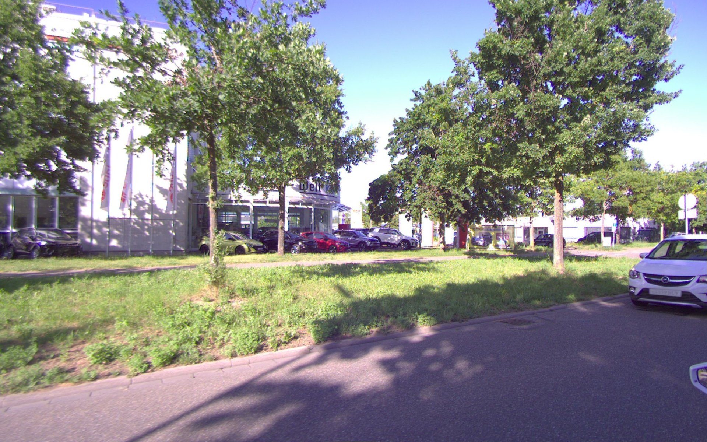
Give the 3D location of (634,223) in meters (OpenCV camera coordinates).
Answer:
(46.10, 0.04, 60.13)

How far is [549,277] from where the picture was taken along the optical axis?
1064cm

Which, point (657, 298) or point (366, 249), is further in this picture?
point (366, 249)

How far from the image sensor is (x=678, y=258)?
25.4 feet

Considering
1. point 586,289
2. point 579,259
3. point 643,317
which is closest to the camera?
point 643,317

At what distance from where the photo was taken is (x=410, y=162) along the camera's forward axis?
876 inches

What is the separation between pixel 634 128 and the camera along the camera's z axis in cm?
1100

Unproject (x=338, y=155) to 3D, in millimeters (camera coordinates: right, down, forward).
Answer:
(-821, -3061, 16998)

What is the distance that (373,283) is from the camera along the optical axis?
9527 millimetres

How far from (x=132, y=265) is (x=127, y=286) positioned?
18.6 ft

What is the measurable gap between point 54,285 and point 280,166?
31.4 ft

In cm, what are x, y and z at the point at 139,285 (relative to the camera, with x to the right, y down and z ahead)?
(-519, 142, 870)

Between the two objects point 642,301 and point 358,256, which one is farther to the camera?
point 358,256

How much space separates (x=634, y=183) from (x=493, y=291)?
33735 millimetres

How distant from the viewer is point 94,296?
23.1ft

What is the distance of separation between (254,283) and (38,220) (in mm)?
25312

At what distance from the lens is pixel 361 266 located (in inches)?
530

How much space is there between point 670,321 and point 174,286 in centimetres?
964

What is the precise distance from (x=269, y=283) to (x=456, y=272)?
244 inches

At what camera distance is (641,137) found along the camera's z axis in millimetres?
11653

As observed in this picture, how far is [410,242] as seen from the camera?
104 feet

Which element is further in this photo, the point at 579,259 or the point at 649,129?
the point at 579,259

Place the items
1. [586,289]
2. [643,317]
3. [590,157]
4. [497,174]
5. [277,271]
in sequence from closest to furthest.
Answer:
[643,317], [586,289], [277,271], [590,157], [497,174]
